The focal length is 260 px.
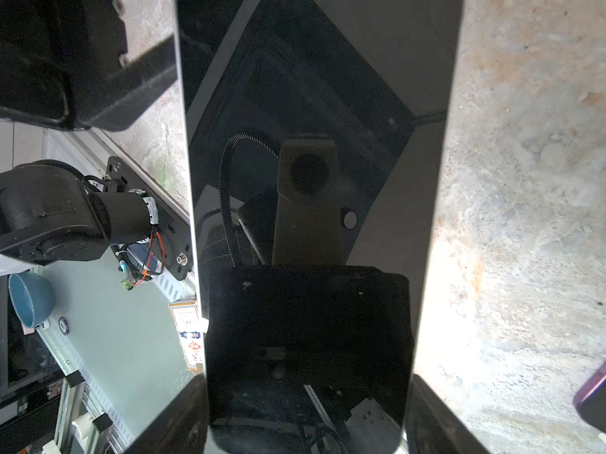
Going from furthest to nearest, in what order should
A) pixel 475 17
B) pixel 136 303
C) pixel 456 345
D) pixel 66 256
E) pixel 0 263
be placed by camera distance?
pixel 136 303
pixel 66 256
pixel 0 263
pixel 456 345
pixel 475 17

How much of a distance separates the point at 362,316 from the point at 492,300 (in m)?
0.171

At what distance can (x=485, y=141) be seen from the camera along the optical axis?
18.7 centimetres

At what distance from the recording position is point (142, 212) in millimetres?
331

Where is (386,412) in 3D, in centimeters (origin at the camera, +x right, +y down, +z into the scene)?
(2.9, 6.0, 8.4)

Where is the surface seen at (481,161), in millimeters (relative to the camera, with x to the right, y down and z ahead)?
(129, -44, 189)

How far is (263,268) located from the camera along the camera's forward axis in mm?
78

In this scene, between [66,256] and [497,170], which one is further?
[66,256]

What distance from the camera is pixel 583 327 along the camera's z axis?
0.172 meters

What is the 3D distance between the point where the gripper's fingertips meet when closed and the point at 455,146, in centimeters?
19.2

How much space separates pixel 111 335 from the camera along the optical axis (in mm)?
459

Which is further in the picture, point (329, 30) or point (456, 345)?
point (456, 345)

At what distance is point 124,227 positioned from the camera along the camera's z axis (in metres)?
0.311

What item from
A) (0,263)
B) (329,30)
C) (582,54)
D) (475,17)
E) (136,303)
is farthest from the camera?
(136,303)

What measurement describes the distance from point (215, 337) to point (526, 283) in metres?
0.216

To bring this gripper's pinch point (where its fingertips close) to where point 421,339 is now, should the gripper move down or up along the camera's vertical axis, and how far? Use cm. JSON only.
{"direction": "down", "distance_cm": 3.7}

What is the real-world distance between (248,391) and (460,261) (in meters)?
0.187

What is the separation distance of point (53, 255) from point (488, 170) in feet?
1.295

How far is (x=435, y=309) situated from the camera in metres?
0.212

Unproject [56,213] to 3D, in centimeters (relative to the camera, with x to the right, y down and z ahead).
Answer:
(-23.4, -1.2, 24.0)

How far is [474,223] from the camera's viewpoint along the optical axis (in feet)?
0.639

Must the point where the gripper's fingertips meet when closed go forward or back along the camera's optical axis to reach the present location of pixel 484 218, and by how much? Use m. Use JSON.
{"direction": "forward", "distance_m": 0.101}

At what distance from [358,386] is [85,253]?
0.327 m

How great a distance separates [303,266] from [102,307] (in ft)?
1.796

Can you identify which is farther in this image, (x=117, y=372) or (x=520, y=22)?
(x=117, y=372)

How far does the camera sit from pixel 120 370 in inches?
18.19

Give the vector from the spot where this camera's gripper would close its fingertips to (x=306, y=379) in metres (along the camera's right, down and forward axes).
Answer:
(0.004, -0.008, -0.007)
